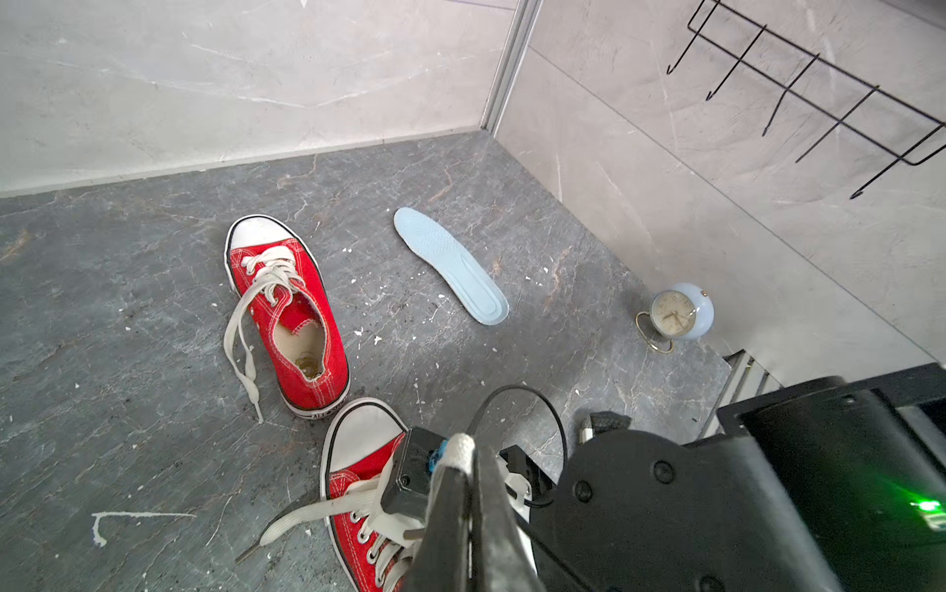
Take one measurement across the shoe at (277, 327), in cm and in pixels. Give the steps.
Physical size ≈ 24.0 cm
Opposite edges: (241, 218), (307, 418)
Size in the image = √((307 − 241)² + (418 − 218)²) = 211 px
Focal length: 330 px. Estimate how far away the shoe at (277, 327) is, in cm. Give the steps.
Depth = focal length × physical size / size in the image = 330 × 24.0 / 211 = 37.5 cm
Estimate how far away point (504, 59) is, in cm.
76.0
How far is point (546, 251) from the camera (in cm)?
61.5
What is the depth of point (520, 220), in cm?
64.8
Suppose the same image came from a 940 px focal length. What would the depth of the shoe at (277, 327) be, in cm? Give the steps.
Depth = focal length × physical size / size in the image = 940 × 24.0 / 211 = 106.9 cm
